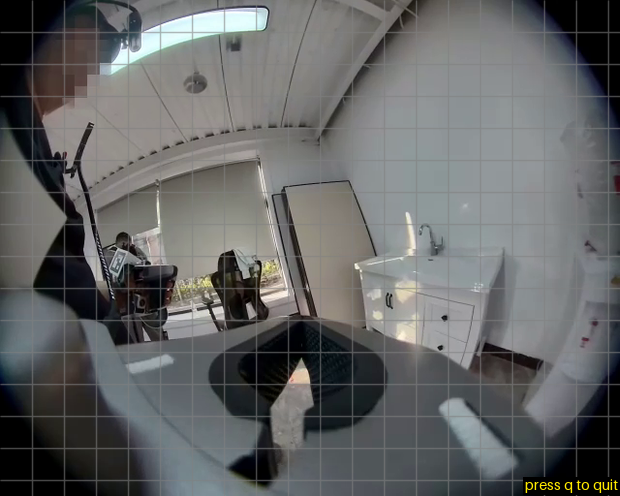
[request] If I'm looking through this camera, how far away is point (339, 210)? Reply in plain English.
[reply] The camera sees point (339, 210) at a depth of 1.76 metres.
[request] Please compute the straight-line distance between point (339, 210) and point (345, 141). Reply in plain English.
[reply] Going straight from point (339, 210) to point (345, 141) covers 1.00 metres.
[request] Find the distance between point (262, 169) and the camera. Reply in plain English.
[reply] In camera coordinates, point (262, 169) has a depth of 2.05 metres.
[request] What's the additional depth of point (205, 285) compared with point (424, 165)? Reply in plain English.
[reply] Subtracting the depth of point (424, 165) from that of point (205, 285) gives 1.07 metres.
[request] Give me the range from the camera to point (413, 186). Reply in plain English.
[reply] In camera coordinates, point (413, 186) has a depth of 1.07 metres.
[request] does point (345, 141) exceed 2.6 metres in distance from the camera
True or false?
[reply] false
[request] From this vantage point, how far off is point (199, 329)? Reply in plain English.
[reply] From the lens, point (199, 329) is about 1.66 metres away.
